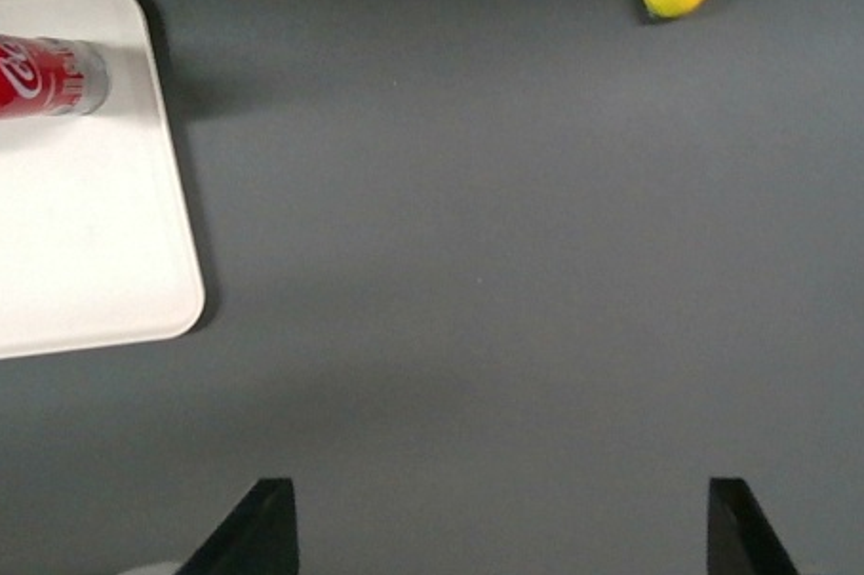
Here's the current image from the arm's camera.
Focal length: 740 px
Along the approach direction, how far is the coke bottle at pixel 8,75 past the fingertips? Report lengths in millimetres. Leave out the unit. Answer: 279
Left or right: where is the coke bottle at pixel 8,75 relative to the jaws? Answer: left
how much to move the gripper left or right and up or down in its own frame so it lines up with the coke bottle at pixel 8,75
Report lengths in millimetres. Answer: 299 left; 115 up
